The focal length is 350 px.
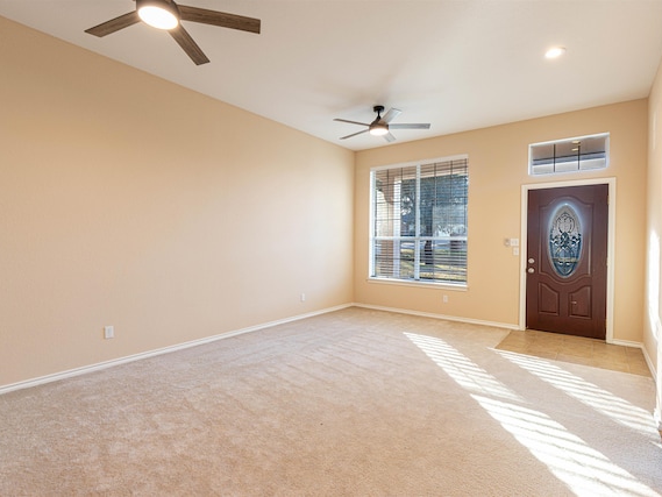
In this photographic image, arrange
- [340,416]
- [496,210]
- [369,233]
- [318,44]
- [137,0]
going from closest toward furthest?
1. [137,0]
2. [340,416]
3. [318,44]
4. [496,210]
5. [369,233]

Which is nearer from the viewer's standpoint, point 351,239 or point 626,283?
point 626,283

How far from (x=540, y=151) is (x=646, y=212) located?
154cm

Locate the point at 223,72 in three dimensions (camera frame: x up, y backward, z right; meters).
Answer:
(1.92, -3.83, -1.17)

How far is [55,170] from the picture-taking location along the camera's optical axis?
10.7ft

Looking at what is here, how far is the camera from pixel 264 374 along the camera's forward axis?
11.3 feet

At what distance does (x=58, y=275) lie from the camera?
3.28 metres

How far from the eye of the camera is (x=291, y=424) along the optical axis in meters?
2.51

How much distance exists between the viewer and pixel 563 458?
214cm

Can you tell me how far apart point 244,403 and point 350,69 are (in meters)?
3.37

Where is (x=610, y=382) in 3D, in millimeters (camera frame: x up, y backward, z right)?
(-1266, -3303, 2644)

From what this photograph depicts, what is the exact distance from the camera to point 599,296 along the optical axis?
4.67m

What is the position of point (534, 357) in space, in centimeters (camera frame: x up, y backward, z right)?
(-125, -398, 232)

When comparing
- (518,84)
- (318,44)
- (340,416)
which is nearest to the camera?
(340,416)

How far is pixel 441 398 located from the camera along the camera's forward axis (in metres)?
2.93

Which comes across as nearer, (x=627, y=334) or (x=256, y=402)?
(x=256, y=402)

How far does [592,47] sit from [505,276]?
3.13 m

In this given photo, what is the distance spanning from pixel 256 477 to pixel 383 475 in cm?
71

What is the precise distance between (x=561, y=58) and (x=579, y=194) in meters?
2.12

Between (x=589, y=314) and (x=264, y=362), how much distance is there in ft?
14.3

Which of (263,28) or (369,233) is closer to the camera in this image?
(263,28)

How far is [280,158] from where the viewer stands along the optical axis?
5489mm

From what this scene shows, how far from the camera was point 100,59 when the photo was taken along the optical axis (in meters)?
3.51
